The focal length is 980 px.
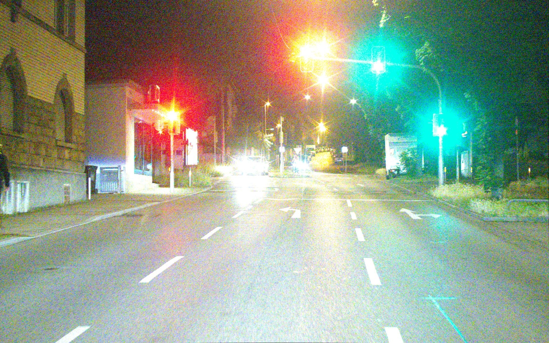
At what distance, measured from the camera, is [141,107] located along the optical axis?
3706 centimetres

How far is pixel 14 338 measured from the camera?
840 cm

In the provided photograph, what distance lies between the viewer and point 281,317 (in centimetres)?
952

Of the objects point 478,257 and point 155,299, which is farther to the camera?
point 478,257

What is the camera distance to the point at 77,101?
94.6ft

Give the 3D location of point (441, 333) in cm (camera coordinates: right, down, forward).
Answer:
(151, 147, 876)

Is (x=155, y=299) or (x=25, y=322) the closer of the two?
(x=25, y=322)

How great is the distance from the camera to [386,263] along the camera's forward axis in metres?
14.3

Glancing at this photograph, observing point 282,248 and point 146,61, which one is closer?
point 282,248

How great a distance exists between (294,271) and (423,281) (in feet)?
5.96

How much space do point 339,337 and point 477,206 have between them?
19132mm

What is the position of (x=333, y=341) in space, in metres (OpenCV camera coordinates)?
(0.52, 1.46, 8.29)

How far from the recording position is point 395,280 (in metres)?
12.5

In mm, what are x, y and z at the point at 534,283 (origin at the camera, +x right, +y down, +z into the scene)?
(3271, 1426, 12230)

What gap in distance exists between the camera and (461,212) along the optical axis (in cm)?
2694

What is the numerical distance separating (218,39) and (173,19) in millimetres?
2275

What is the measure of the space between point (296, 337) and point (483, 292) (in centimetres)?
372

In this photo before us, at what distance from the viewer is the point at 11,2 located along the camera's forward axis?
22.7 m

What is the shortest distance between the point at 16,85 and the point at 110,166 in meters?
13.6

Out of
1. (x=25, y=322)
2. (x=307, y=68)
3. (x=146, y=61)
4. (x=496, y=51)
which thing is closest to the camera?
(x=25, y=322)

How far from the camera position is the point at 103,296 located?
1099cm

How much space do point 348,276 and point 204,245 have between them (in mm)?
4777

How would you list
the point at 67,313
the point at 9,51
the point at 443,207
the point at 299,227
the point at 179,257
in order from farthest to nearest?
the point at 443,207 → the point at 9,51 → the point at 299,227 → the point at 179,257 → the point at 67,313
